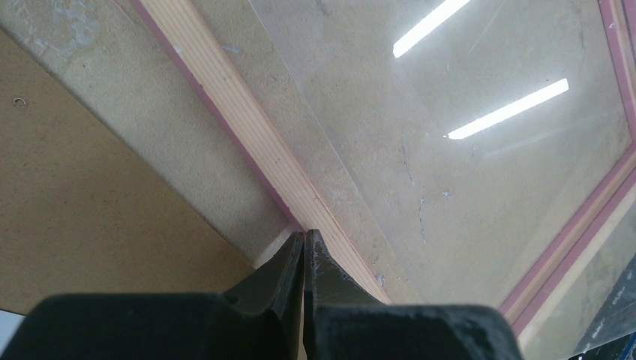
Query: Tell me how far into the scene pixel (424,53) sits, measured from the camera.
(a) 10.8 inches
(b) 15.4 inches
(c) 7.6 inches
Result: (c) 7.6 inches
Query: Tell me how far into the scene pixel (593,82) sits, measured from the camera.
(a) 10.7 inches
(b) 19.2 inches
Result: (a) 10.7 inches
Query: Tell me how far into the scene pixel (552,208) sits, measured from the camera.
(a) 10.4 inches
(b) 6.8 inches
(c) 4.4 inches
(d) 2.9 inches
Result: (a) 10.4 inches
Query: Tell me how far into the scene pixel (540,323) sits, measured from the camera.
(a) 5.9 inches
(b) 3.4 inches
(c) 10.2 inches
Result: (c) 10.2 inches
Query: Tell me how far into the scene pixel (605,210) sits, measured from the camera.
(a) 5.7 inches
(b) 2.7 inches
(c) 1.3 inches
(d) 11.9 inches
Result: (d) 11.9 inches
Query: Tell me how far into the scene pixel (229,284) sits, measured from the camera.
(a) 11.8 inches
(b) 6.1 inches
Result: (b) 6.1 inches
